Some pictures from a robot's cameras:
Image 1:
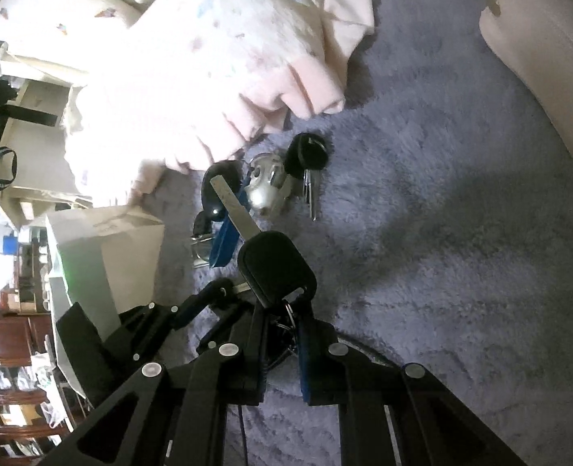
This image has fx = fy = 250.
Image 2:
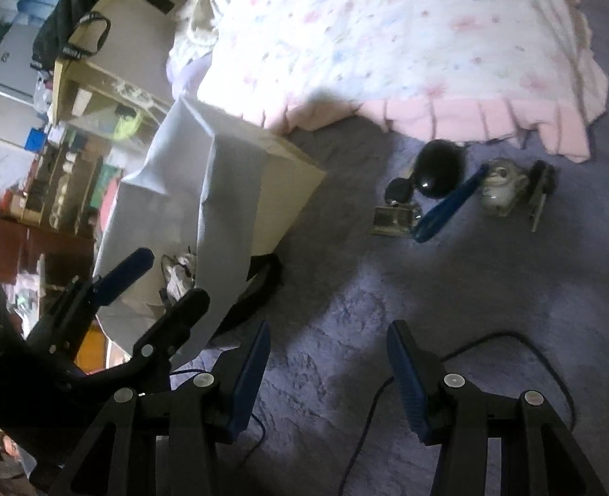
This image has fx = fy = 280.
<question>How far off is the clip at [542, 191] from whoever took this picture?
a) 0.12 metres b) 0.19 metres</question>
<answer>b</answer>
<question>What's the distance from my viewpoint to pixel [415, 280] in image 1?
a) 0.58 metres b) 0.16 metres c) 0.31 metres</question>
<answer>b</answer>
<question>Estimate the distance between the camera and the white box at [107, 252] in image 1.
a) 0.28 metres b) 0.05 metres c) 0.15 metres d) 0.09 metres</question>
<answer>a</answer>
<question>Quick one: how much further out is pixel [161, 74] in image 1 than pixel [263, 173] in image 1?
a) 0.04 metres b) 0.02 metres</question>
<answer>a</answer>
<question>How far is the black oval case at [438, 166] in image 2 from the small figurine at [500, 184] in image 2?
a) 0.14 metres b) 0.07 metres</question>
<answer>b</answer>
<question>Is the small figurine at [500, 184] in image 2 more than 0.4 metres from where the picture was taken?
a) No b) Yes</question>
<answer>a</answer>
